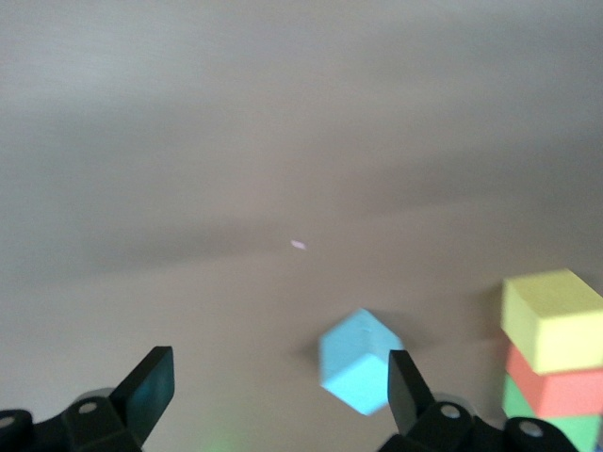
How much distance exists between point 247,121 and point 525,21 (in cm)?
20.8

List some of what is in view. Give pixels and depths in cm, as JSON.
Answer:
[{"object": "light blue block", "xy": [358, 361], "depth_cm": 31.2}]

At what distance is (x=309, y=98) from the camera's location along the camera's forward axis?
27.4 cm

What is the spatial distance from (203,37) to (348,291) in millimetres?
247

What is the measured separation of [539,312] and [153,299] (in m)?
0.353

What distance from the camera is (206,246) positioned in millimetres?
333

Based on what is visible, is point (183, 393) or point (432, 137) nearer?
point (432, 137)

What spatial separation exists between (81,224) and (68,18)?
0.535 ft

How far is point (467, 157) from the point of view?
29.4 centimetres

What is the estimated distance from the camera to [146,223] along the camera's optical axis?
32.3 centimetres

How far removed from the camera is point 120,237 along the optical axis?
329 mm

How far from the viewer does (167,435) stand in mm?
458

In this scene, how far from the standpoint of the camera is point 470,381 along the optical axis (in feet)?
1.349

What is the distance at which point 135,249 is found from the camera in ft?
1.098

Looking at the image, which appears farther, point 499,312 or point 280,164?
point 499,312

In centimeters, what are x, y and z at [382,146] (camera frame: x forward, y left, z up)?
(29.0, -6.2, 6.7)

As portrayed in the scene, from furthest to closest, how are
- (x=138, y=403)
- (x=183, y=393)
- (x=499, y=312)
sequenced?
(x=183, y=393) > (x=499, y=312) > (x=138, y=403)

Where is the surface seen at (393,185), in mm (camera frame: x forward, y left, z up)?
(305, -74, 37)
